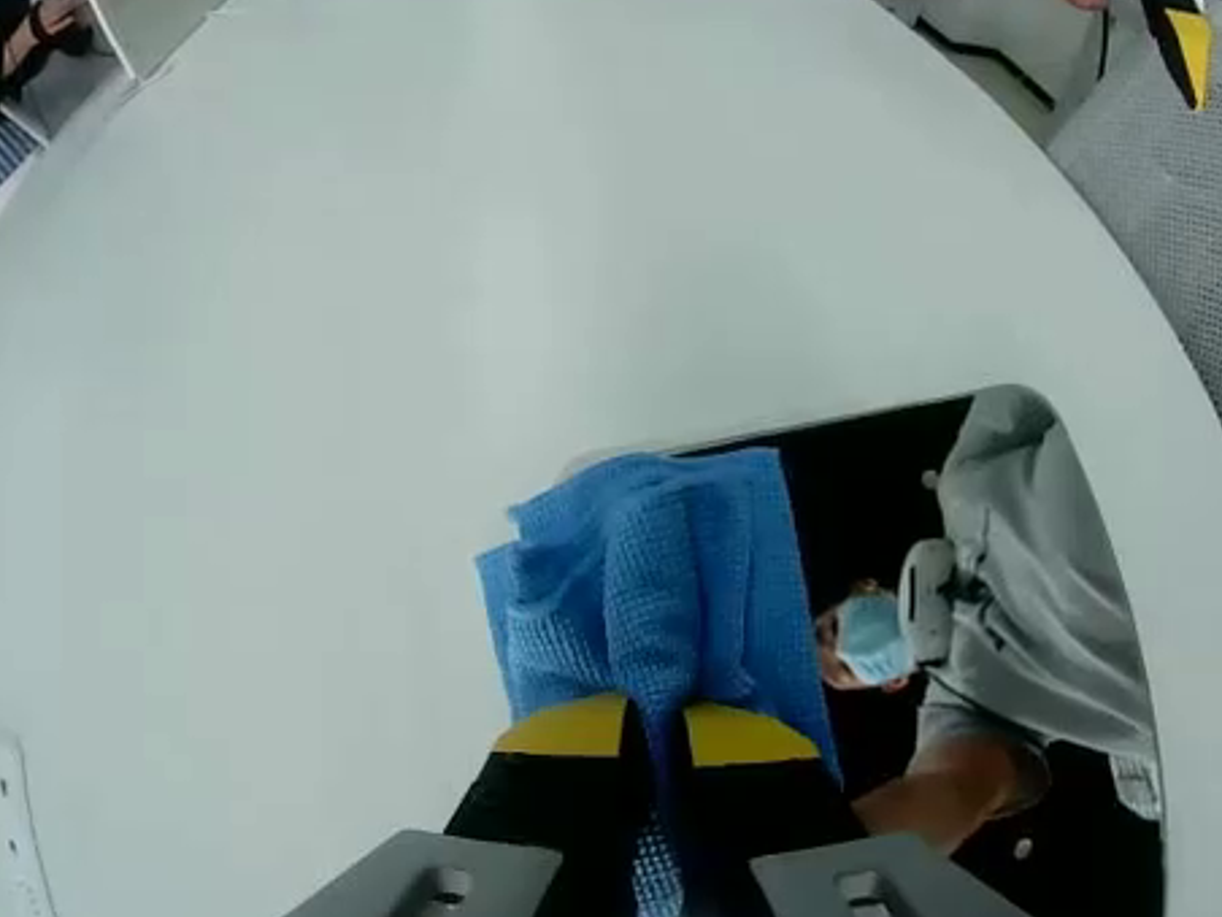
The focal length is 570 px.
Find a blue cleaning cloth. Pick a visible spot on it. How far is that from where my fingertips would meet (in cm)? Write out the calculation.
Where the fingertips would meet: at (626, 688), depth ≈ 12.4 cm
Blue cleaning cloth: at (650, 580), depth ≈ 11.7 cm
Ahead = object depth - fingertip depth = 11.7 - 12.4 = -0.7 cm
Right of the fingertips ≈ 0.5 cm
Down from the fingertips ≈ -2.7 cm
Distance = √(ahead² + right² + down²) = √((-0.7)² + 0.5² + (-2.7)²) = 2.8 cm
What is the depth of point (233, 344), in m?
0.20
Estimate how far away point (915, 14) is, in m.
1.56
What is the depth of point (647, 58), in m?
0.26
